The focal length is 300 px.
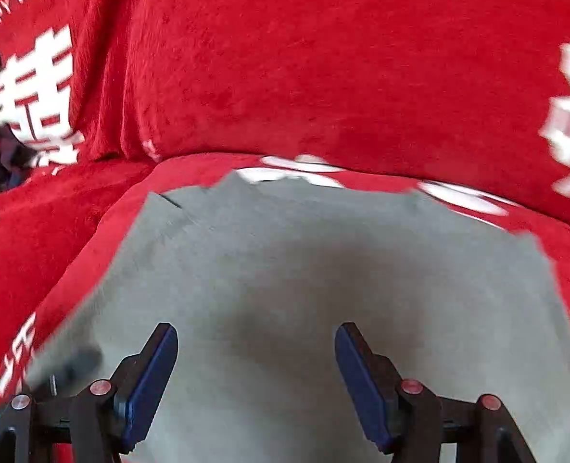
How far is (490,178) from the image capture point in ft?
0.850

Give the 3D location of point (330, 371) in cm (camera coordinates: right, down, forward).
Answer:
(3.2, 9.2, 18.0)

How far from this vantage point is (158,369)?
0.084 meters

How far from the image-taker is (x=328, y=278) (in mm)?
230

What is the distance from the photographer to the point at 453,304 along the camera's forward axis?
20.2cm

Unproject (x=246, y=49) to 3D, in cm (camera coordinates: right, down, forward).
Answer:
(-3.2, -17.6, 24.6)

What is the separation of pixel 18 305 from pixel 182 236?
264mm

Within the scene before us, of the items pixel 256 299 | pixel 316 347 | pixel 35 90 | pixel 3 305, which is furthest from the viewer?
pixel 35 90

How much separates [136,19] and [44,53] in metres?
0.235

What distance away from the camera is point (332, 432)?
153 mm

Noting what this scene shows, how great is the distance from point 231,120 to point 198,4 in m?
0.141

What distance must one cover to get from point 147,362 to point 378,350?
0.156 m

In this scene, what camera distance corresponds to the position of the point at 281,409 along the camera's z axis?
16.4cm

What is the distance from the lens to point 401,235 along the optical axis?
0.251 meters

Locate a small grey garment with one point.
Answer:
(310,290)

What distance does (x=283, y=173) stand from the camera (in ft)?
1.081

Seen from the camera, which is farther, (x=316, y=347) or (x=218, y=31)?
(x=218, y=31)

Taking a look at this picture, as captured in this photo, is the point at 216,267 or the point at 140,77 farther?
the point at 140,77
